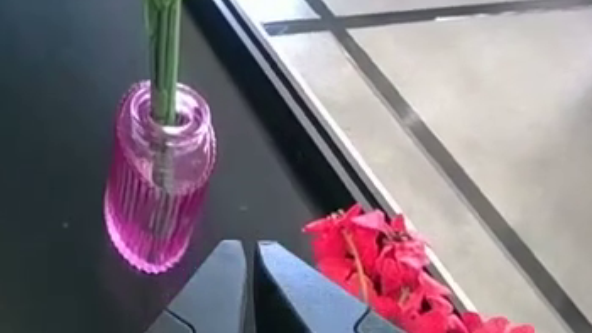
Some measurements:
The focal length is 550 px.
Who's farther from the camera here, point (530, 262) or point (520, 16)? point (520, 16)
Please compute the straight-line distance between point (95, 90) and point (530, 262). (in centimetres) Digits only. 147
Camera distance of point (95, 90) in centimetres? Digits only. 33
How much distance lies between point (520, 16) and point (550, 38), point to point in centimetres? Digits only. 15
